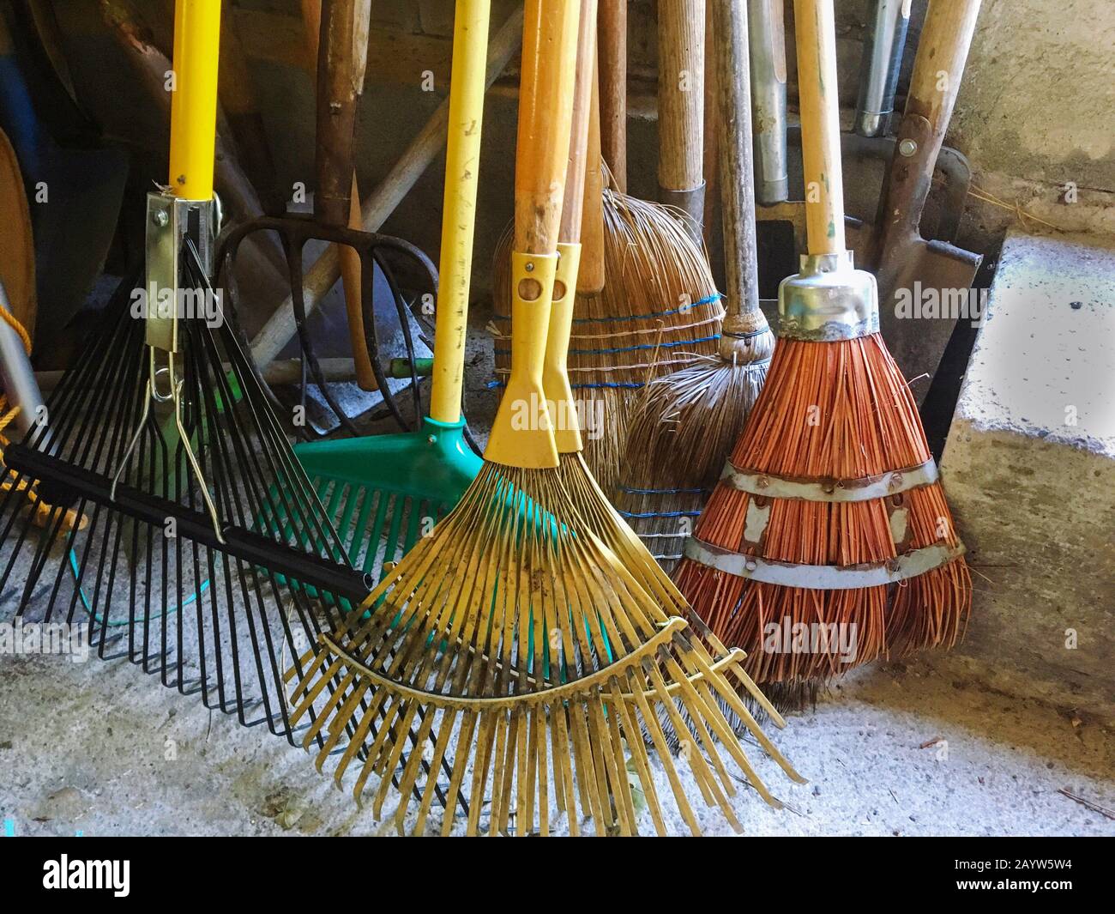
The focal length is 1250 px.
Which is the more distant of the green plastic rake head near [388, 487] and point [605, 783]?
The green plastic rake head near [388, 487], it's more distant.
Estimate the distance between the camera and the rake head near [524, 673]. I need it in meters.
Maybe 1.02 meters.
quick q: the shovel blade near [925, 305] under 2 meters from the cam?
Yes.
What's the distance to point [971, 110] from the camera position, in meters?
1.43 meters, roughly.
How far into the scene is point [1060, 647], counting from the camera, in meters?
I'd estimate 1.20 meters.
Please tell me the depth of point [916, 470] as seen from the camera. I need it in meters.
About 1.15 meters.
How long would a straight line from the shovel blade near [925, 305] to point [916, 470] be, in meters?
Estimated: 0.35 meters.
